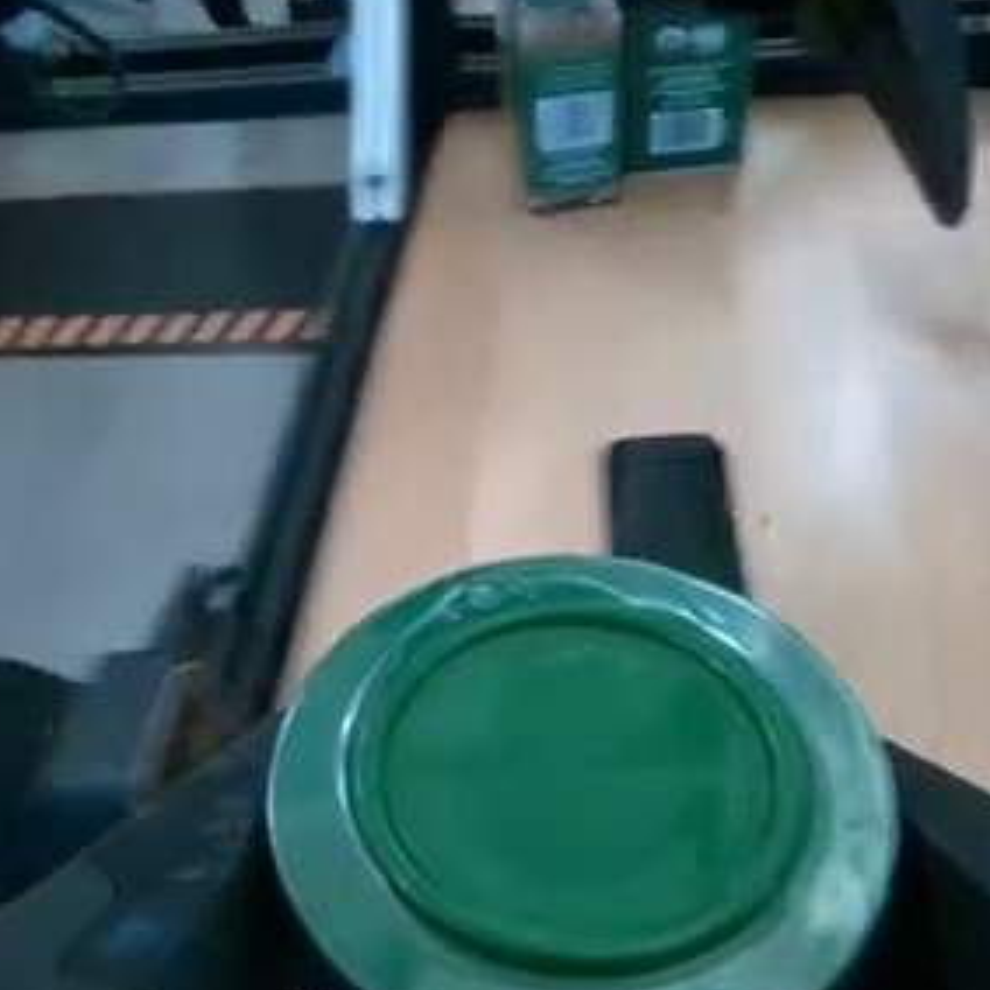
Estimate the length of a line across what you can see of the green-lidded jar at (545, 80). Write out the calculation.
True span ≈ 4.8 cm
Opposite edges: (505, 80), (620, 80)
Span in pixels = 620 − 505 = 115 px
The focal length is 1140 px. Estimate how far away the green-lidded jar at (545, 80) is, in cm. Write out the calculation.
Depth = focal length × true span / span in pixels = 1140 × 4.8 / 115 = 47.6 cm
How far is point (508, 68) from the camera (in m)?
0.477
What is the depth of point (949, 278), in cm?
44.4
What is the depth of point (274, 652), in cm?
35.2
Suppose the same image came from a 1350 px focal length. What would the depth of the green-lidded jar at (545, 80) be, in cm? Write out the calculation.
Depth = focal length × true span / span in pixels = 1350 × 4.8 / 115 = 56.3 cm
